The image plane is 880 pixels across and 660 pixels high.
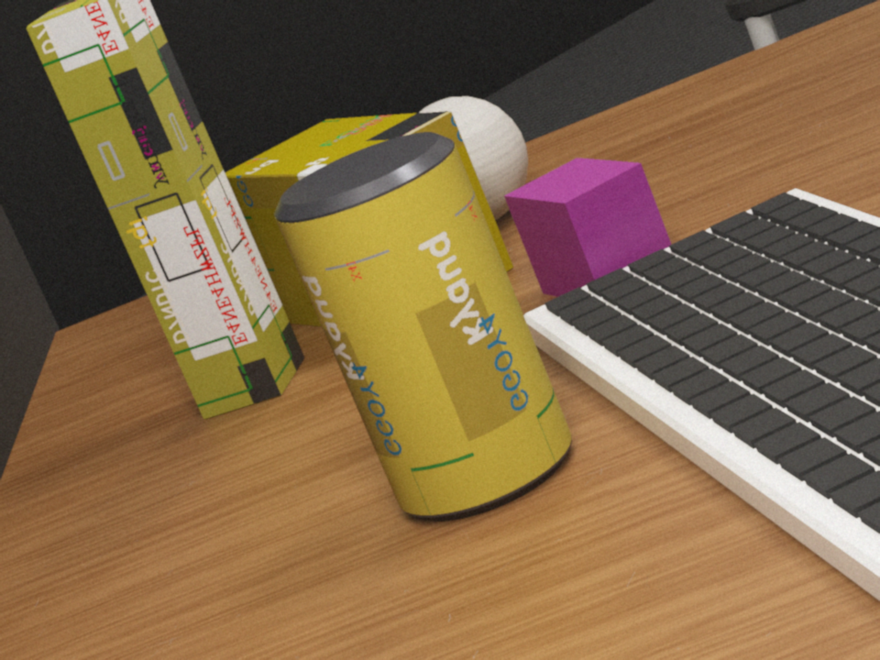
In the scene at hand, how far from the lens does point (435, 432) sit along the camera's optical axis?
73.5 cm

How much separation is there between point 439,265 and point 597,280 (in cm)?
17.7

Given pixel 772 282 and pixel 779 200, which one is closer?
pixel 772 282

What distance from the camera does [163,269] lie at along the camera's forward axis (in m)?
0.954

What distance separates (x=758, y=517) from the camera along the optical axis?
0.660 m

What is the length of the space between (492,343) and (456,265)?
3.0 centimetres

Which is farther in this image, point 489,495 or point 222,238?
point 222,238

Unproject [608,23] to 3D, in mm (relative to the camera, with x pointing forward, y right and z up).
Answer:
(5237, 404, 736)

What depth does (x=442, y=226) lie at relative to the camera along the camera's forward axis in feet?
2.366

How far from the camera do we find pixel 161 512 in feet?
2.890

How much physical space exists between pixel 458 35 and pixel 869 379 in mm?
4343

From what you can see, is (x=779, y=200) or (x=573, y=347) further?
(x=779, y=200)

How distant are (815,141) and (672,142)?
0.115m

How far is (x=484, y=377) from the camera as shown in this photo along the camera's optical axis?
0.733 m

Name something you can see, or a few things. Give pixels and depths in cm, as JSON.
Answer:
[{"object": "can", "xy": [425, 326], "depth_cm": 72.4}, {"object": "block", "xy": [586, 222], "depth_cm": 90.0}]

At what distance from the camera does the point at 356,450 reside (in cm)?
86.0

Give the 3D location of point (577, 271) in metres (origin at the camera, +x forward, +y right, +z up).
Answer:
(0.916, 0.058, 0.024)

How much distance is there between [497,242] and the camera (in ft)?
3.305
